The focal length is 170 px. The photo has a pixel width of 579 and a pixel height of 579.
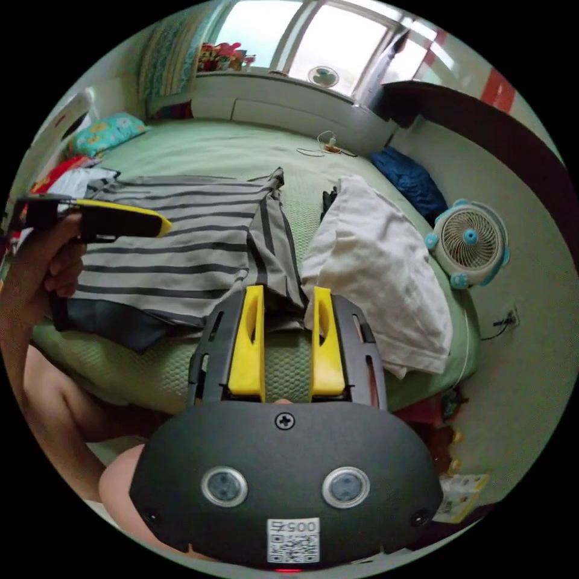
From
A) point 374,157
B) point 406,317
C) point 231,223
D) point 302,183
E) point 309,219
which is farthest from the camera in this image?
point 374,157

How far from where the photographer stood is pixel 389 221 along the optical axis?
32.8 centimetres

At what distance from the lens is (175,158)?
17.09 inches

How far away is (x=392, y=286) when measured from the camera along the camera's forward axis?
0.771 ft

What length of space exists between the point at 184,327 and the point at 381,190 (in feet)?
3.501

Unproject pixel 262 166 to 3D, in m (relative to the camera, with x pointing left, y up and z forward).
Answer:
(0.103, 0.455, 0.512)

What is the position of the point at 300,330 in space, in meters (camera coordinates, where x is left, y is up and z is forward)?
(-0.014, -0.060, 0.258)

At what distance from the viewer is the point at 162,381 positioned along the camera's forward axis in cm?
17.3

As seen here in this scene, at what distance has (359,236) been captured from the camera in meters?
0.242

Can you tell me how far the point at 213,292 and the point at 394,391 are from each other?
0.387 meters

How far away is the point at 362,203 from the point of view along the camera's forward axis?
0.992ft

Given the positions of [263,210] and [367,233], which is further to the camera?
[263,210]

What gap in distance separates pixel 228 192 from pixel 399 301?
41.8cm

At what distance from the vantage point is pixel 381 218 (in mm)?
289

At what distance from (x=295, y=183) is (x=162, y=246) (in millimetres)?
439

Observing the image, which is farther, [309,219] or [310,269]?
[309,219]

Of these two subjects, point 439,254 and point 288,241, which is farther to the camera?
point 439,254

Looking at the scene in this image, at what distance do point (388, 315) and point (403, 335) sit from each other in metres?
0.050

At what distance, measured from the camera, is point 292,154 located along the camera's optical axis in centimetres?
71.3

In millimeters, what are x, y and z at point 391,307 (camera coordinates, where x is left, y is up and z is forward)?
(-158, -24, 238)

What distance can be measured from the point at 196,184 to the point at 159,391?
0.466m

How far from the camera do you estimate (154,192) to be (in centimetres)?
30.8

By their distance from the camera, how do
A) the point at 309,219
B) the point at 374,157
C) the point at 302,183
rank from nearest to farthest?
the point at 309,219 → the point at 302,183 → the point at 374,157
